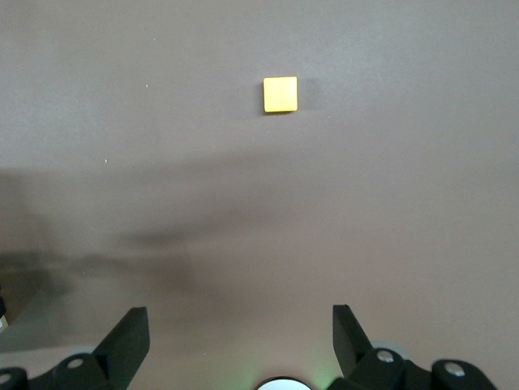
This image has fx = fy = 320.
**Question:** What gripper opening do I need for the block near (281, 94), in millimeters?
**Answer:** approx. 52 millimetres

